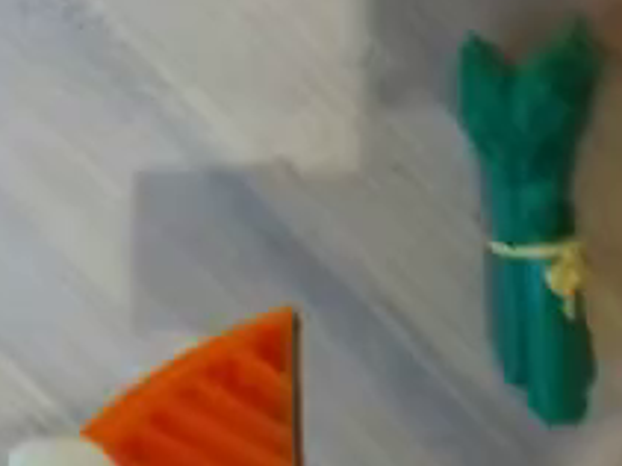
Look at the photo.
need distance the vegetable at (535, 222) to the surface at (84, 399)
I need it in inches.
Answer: 5.4 in
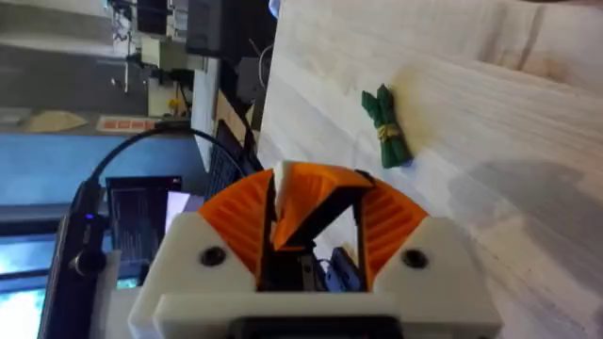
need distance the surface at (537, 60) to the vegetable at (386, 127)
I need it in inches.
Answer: 6.0 in
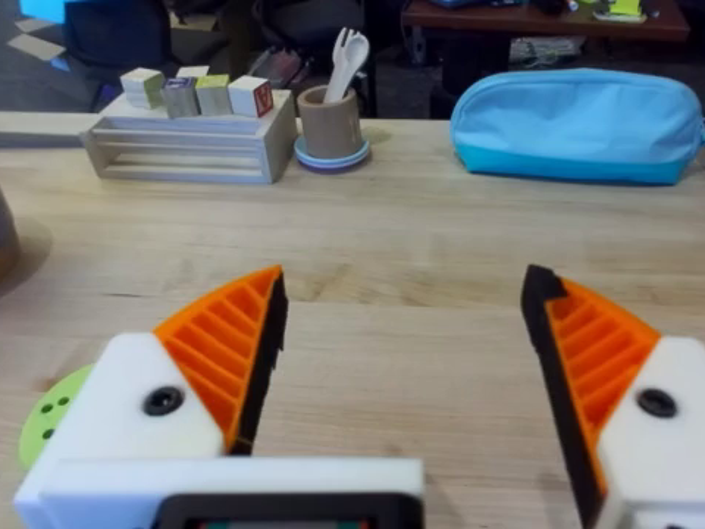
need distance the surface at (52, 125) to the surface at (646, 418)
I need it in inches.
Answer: 28.6 in
